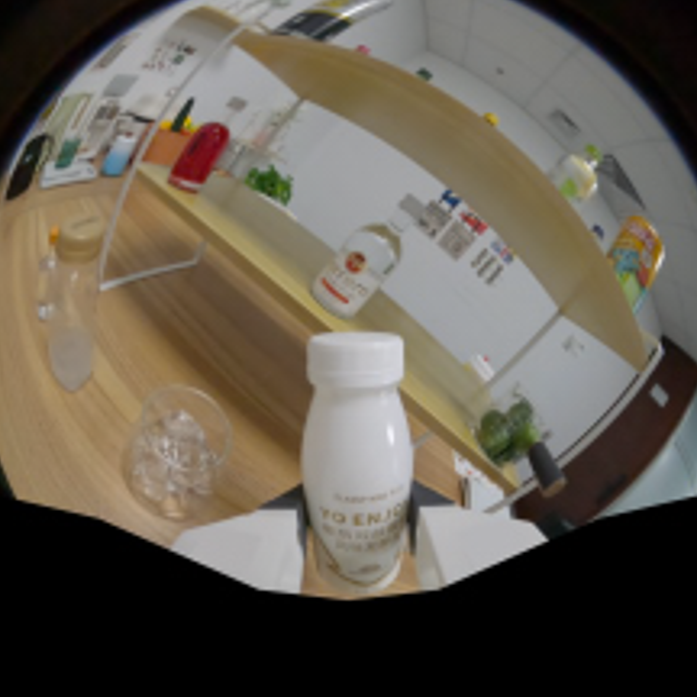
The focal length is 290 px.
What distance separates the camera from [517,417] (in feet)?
0.599

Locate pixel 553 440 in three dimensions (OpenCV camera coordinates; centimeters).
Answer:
(201.7, 91.0, 211.6)

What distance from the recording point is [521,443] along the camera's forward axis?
0.179 meters

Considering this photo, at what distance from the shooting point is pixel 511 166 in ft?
0.407

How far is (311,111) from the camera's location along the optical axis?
49.59 inches

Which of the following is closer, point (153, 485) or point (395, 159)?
point (153, 485)

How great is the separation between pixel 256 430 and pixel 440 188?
1.952 metres

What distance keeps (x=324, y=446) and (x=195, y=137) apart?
258 millimetres

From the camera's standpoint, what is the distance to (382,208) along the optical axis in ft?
5.862

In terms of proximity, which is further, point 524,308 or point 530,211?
point 524,308

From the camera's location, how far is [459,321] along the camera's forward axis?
1.957 m

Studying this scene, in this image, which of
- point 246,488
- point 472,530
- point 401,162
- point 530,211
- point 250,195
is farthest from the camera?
point 401,162

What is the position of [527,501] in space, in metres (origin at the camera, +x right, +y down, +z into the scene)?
(1.847, 1.588, 2.134)

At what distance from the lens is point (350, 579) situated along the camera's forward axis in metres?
0.096

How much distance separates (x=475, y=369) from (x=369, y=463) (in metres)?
0.605

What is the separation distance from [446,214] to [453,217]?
0.164 feet

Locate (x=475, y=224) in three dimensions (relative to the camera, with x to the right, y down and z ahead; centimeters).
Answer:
(88.3, -86.2, 167.7)

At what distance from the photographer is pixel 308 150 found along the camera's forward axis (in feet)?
5.441

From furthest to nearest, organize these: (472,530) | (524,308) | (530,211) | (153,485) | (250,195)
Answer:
(524,308), (250,195), (530,211), (153,485), (472,530)

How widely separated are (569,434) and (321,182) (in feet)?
10.435

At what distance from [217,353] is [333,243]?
181.1 cm

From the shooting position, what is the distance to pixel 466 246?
1754 mm

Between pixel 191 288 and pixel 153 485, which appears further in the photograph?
pixel 191 288
